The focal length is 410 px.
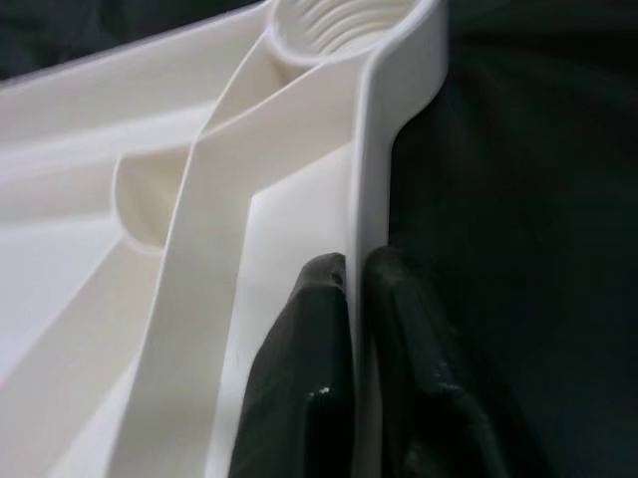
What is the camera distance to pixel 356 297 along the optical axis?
7.8cm

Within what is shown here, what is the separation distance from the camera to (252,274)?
135mm

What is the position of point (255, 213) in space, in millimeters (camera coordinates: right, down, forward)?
(-24, -9, 147)

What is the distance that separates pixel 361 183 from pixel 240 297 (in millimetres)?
54

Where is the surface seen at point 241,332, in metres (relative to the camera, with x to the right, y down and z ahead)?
(-0.025, 0.029, 0.124)

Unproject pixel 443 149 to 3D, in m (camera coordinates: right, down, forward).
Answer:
(0.036, -0.026, 0.121)

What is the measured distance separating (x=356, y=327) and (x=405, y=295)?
0.011 m

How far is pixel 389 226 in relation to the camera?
11.6 cm

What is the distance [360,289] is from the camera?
0.263 feet

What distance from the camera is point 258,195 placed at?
0.150m

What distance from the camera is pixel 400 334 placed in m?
0.067

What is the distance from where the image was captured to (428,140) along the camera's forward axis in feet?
0.416

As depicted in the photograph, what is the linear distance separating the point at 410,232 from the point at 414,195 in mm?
11

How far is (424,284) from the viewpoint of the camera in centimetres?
7.4

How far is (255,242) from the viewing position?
14.1cm
